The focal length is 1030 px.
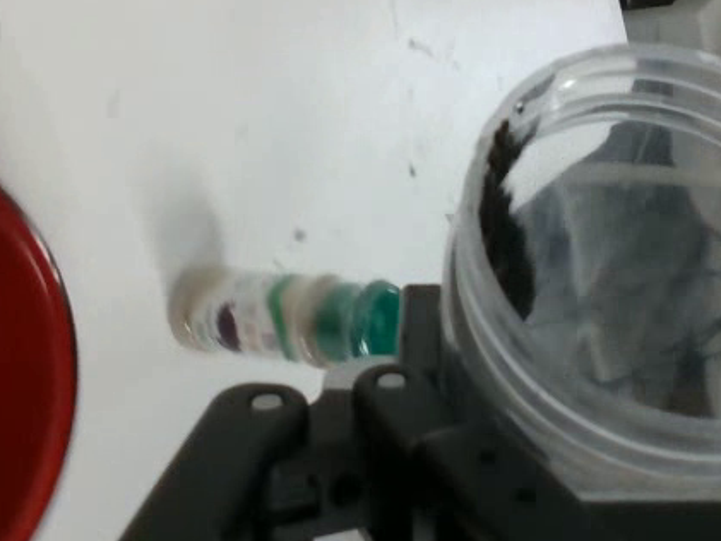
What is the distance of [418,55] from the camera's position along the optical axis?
57.7cm

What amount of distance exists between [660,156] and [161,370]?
0.989 ft

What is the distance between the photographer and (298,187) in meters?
0.51

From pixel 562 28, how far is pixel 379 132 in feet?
0.73

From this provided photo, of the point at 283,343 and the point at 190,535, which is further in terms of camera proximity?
the point at 283,343

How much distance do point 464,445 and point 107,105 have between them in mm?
330

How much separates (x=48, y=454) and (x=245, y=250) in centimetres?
16.3

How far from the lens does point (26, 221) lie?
32.7 cm

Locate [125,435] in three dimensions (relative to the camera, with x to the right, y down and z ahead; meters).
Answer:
(-0.094, 0.067, 0.433)

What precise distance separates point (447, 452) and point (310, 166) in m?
0.40

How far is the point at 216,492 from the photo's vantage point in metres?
0.12

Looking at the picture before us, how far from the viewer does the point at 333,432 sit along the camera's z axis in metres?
0.15

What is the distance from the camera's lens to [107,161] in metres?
0.42

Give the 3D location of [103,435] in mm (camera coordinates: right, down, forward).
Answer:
(-101, 65, 425)

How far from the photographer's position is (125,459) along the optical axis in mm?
434

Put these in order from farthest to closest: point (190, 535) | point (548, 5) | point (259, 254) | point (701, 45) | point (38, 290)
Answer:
point (701, 45), point (548, 5), point (259, 254), point (38, 290), point (190, 535)

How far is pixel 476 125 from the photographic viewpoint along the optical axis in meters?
0.62

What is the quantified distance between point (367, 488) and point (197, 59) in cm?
33.9

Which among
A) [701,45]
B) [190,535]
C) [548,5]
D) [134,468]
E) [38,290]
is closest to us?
[190,535]

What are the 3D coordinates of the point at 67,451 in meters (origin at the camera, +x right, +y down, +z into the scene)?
(-0.093, 0.057, 0.343)

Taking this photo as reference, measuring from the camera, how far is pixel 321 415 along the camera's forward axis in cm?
15.0

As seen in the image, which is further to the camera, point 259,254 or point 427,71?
point 427,71
